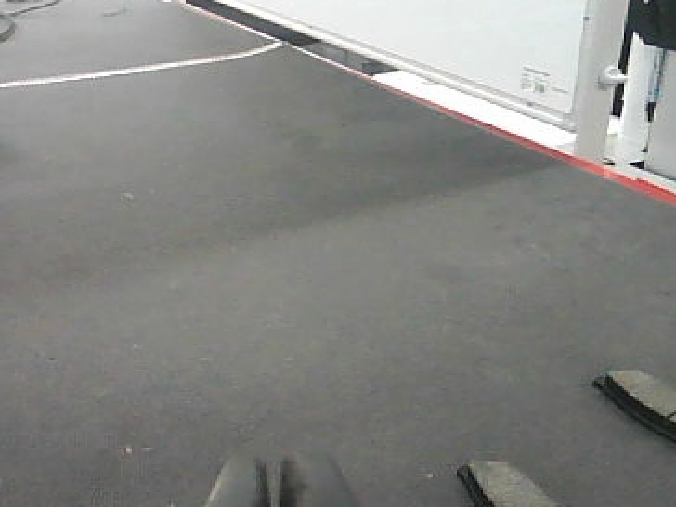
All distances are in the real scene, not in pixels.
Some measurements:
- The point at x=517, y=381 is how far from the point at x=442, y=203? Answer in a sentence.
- My estimate is 32.2 centimeters.
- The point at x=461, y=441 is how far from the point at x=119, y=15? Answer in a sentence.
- My estimate is 138.8 centimeters.
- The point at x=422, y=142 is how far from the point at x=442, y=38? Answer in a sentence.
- My estimate is 23.1 centimeters.
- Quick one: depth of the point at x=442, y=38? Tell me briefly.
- About 125.6 centimeters from the camera.
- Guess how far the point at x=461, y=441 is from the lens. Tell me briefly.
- Somewhere near 56.8 centimeters.
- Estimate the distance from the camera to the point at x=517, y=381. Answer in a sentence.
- It's 63.1 centimeters away.
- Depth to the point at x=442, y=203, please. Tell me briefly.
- About 92.1 centimeters.
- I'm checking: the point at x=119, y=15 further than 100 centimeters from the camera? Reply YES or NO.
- YES
